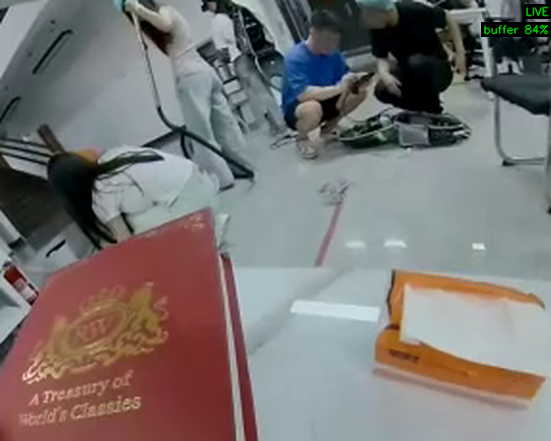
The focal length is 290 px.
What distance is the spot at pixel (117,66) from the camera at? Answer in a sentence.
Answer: The depth at the spot at pixel (117,66) is 397.0 cm.
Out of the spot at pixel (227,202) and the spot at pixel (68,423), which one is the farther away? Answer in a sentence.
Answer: Between the spot at pixel (227,202) and the spot at pixel (68,423), the greater distance from the camera belongs to the spot at pixel (227,202).
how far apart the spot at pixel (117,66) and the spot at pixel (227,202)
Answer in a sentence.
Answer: A string stretched from the spot at pixel (117,66) to the spot at pixel (227,202) would measure 347.7 cm.
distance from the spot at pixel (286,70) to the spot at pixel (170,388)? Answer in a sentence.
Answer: The segment joining the spot at pixel (286,70) and the spot at pixel (170,388) has a length of 225.8 cm.
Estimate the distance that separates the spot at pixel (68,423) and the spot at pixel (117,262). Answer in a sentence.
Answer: The real-world distance between the spot at pixel (68,423) and the spot at pixel (117,262) is approximately 10.6 cm.
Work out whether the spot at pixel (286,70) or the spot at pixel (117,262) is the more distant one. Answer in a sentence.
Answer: Given the spot at pixel (286,70) and the spot at pixel (117,262), the farther one from the lens is the spot at pixel (286,70).
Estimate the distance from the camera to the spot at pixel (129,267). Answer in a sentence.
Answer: The z-distance from the camera to the spot at pixel (129,267) is 15.9 cm.
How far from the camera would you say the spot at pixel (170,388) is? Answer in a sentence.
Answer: Seen from the camera, the spot at pixel (170,388) lies at a depth of 9.8 cm.
